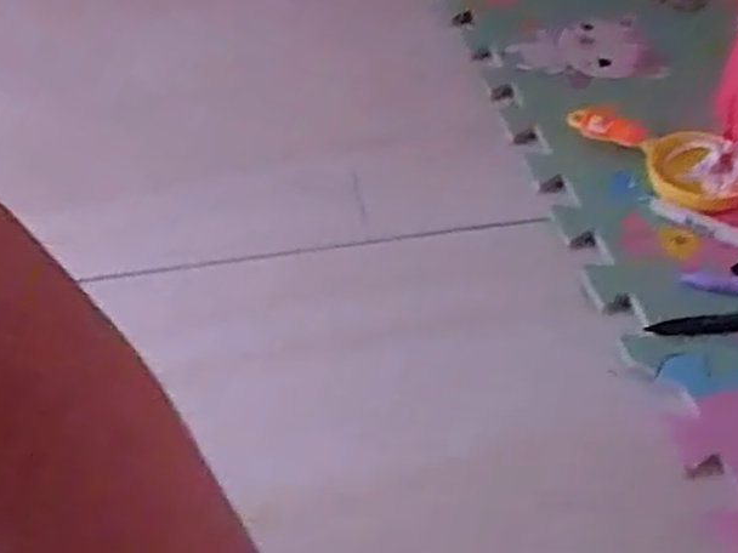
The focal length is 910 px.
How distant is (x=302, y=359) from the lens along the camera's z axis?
614 mm

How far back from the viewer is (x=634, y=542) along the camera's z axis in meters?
0.50

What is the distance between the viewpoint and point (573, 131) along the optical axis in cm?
71.5

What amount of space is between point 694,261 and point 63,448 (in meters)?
0.51

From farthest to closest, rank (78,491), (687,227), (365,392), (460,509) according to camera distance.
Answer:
(687,227) → (365,392) → (460,509) → (78,491)

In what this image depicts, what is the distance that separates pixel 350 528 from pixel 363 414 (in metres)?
0.08

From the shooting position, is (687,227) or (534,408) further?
(687,227)

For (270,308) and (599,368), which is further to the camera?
(270,308)

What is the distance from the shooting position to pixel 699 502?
514 millimetres

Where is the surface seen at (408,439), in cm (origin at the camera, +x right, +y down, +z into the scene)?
(2.5, 10.2, 56.6)

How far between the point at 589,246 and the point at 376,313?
167mm

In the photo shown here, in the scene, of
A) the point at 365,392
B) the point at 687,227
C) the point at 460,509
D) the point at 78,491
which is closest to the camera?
the point at 78,491

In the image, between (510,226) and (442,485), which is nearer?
(442,485)

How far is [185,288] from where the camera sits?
65.6 cm

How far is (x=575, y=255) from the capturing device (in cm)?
66.1

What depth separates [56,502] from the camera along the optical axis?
0.24m

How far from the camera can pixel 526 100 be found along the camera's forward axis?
0.83 meters

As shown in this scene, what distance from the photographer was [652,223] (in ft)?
2.19

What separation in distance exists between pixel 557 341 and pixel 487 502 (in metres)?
0.13

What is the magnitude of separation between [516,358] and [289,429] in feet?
0.50

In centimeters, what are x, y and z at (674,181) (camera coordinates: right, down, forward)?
(23.0, -7.2, 68.7)

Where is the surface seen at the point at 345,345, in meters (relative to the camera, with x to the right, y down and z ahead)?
(-0.016, 0.047, 0.618)

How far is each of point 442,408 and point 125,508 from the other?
343 millimetres
